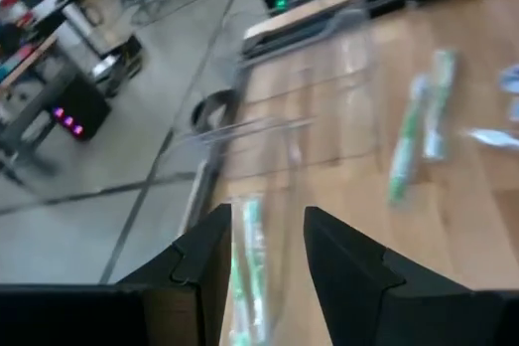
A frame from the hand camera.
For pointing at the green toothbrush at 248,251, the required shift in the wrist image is down.
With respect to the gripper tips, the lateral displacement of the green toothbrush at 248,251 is 0.3 cm left.
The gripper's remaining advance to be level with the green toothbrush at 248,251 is 21.7 cm.
